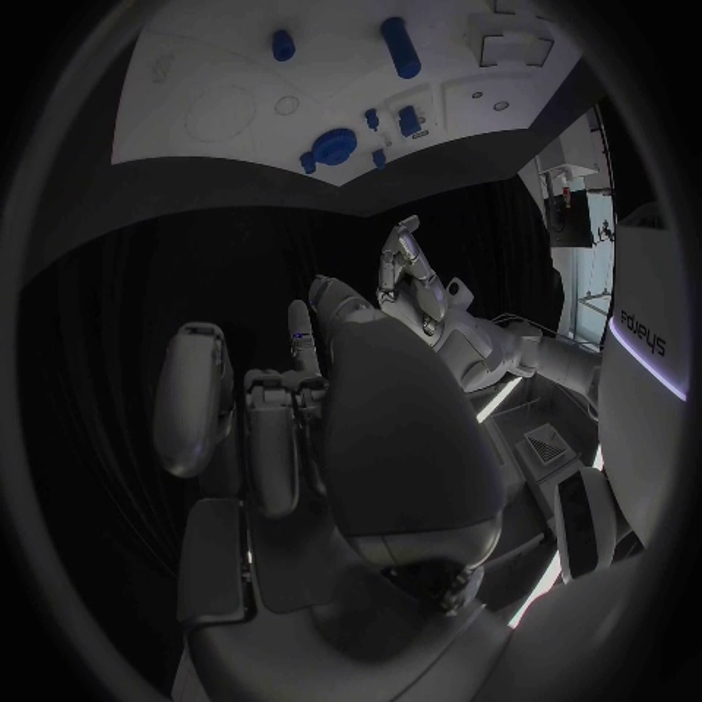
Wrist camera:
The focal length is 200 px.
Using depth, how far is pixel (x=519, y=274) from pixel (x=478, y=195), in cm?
Somewhere around 54.0 cm.
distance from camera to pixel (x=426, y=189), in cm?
Maybe 54.6 cm.
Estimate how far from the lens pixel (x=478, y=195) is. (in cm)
About 97.1 cm from the camera.
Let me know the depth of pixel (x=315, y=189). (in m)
Close to 0.359 m.
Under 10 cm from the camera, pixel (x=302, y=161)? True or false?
false
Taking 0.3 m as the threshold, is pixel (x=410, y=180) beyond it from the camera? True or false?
true
